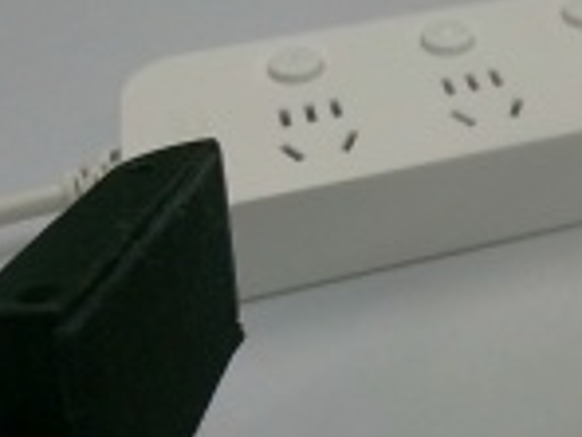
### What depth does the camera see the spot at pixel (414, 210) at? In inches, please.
about 8.2 in

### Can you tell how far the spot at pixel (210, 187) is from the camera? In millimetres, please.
about 106 mm

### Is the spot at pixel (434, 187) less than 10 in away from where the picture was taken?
yes

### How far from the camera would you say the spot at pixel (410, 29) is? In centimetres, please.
about 24.7 cm

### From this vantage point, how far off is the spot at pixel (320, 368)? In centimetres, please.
about 20.1 cm

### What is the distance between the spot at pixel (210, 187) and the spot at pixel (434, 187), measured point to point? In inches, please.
about 4.3 in

